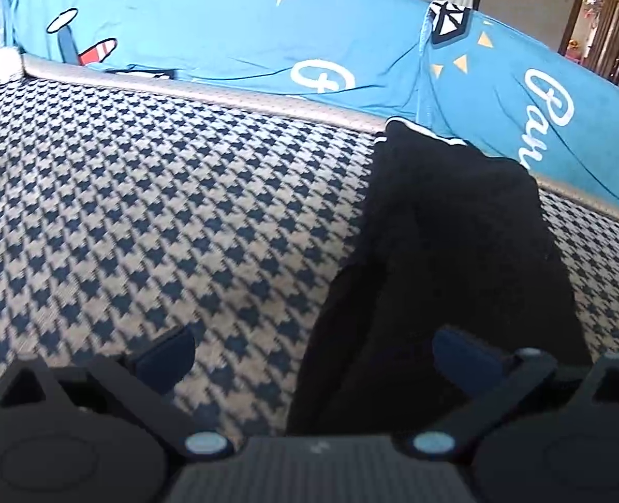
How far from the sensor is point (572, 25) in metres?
2.855

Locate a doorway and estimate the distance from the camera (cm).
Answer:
(606, 12), 285.2 cm

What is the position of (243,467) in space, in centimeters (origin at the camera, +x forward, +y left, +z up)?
(5.5, 1.1, -3.5)

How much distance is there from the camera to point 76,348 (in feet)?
0.586

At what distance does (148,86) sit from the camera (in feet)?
1.384

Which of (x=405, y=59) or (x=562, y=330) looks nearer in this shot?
(x=562, y=330)

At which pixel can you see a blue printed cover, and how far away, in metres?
(234, 22), 0.419 metres

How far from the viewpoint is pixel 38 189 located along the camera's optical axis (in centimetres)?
26.5

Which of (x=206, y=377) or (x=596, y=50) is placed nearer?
(x=206, y=377)

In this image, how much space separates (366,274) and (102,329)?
0.159 meters

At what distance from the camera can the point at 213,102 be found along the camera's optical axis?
1.395 feet

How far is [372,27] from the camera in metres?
0.403

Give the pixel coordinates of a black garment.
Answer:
(456, 245)

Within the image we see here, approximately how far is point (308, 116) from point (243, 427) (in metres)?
0.354

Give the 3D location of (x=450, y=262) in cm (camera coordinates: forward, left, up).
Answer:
(25.4, -9.7, -0.8)

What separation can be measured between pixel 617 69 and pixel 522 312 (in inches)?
166.51

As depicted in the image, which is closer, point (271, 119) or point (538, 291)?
point (538, 291)

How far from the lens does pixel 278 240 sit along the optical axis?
0.272 meters

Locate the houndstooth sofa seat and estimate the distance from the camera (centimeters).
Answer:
[130, 219], 26.2 centimeters

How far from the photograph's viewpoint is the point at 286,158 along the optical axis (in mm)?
352

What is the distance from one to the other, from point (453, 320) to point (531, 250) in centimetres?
11.8
